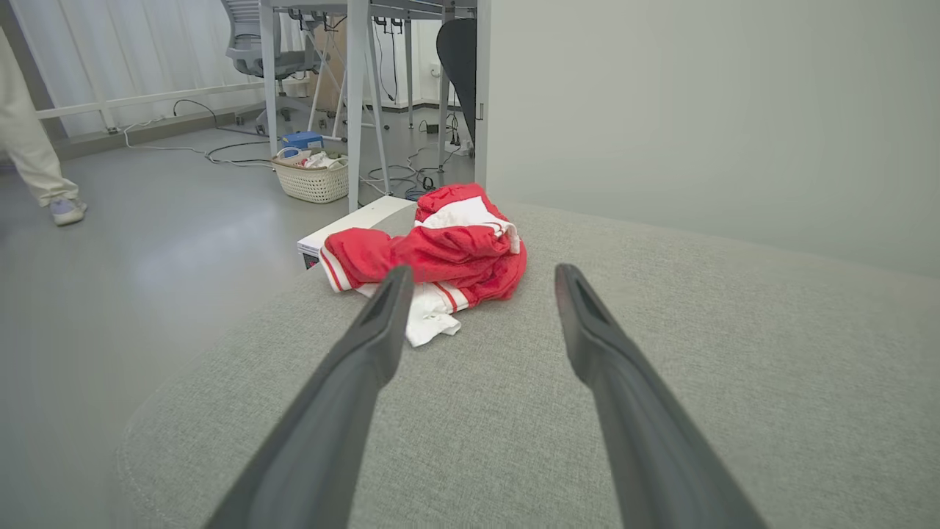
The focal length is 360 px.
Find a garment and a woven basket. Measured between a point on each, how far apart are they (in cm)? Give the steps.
Garment: pixel (434, 254), depth ~ 28.9 cm
Woven basket: pixel (312, 175), depth ~ 135.1 cm
Offset across the image ~ 63.8 cm
Depth offset = 135.1 - 28.9 = 106.2 cm
Total distance = sqrt(offset across the image**2 + depth offset**2) = sqrt(63.8**2 + 106.2**2) = 123.9 cm
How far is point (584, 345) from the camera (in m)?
0.08
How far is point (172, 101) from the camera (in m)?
2.32
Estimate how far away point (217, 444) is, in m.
0.23
